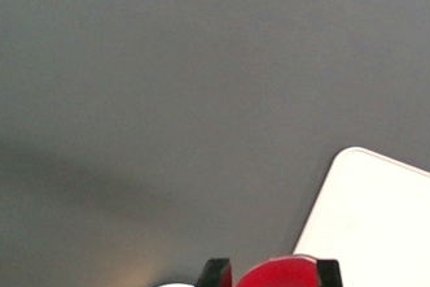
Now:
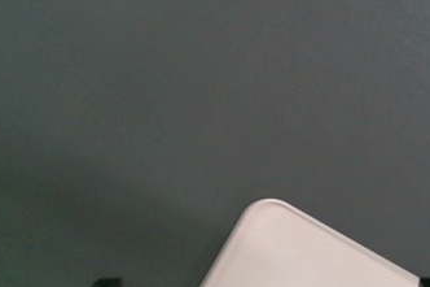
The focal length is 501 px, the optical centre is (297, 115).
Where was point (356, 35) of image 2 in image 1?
[403, 12]
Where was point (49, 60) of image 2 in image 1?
[163, 66]
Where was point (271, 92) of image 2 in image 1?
[341, 66]
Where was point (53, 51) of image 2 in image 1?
[165, 59]
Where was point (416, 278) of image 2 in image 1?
out of view
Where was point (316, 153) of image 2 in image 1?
[381, 107]
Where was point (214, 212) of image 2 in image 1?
[309, 162]
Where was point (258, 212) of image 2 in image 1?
[342, 157]
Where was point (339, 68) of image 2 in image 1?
[392, 39]
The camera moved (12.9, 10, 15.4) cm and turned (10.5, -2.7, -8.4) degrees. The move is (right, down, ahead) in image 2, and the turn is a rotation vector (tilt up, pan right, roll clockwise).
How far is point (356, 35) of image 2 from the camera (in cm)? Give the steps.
Match in image 1: (403, 12)
Lens distortion: small
Without the rotation = (403, 12) rotated by (-10.5, 2.7, 8.4) degrees = (433, 122)
Parallax in y = 122 - 35 = 87 px
Pixels from centre = 122 - 115 = 7 px
Depth = (focal length * move down - pixels from centre * move ahead) / parallax = (501 * 10 - 7 * 15.4) / 87 = (5010 - 107.8) / 87 = 4902.2 / 87 = 56.3 cm
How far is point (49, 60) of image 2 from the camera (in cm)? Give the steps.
Match in image 1: (163, 66)
Lens distortion: small
Without the rotation = (163, 66) rotated by (-10.5, 2.7, 8.4) degrees = (190, 141)
Parallax in x = 190 - 49 = 141 px
Pixels from centre = 190 - 297 = -107 px
Depth = (focal length * move right - pixels from centre * move ahead) / parallax = (501 * 12.9 - (-107) * 15.4) / 141 = (6462.9 - (-1647.8)) / 141 = 8110.7 / 141 = 57.5 cm
